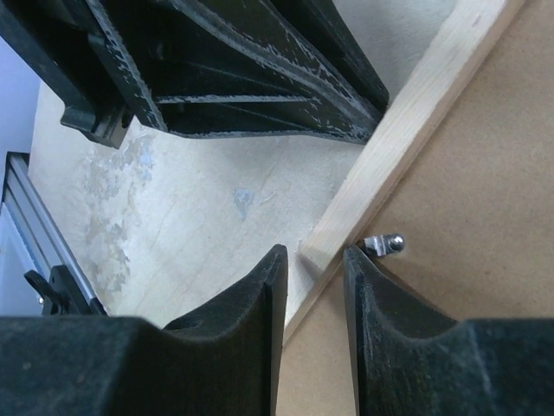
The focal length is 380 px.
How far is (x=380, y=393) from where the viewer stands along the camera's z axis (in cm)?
6.4

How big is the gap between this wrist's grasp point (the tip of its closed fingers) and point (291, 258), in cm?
3.9

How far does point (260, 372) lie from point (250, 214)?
12.8cm

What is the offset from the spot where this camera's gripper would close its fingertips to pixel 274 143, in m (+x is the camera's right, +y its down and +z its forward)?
(-0.016, -0.050, 0.043)

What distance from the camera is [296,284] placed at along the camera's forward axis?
0.531 ft

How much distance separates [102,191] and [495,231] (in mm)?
308

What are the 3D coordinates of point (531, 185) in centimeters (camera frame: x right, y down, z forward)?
(8.0, -0.7, 10.9)

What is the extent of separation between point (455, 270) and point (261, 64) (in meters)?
0.09

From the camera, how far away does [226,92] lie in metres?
0.12

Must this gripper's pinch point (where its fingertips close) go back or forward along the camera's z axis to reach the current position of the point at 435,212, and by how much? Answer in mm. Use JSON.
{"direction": "back", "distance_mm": 20}

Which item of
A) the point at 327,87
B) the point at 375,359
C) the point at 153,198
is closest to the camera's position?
the point at 375,359

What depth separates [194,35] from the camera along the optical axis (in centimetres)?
11.2

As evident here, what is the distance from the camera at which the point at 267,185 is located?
19.6cm

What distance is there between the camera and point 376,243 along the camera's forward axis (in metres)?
0.14

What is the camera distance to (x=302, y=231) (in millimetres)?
181

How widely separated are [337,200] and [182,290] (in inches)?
6.00

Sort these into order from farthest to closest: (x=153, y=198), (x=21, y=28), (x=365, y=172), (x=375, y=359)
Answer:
(x=153, y=198) → (x=365, y=172) → (x=21, y=28) → (x=375, y=359)

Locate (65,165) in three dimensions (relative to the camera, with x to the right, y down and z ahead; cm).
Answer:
(-20.5, -4.1, 39.0)

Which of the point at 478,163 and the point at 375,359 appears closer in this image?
the point at 375,359

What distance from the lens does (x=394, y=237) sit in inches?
5.45

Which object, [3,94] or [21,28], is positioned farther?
[3,94]

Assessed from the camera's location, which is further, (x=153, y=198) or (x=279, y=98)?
(x=153, y=198)

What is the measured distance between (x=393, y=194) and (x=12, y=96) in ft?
1.57

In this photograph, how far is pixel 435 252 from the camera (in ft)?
0.42

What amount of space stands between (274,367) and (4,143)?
20.14 inches

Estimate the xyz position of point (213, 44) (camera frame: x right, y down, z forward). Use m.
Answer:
(-0.018, -0.048, 0.114)

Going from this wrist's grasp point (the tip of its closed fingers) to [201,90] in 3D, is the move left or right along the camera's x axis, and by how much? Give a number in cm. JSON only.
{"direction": "left", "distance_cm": 3.9}
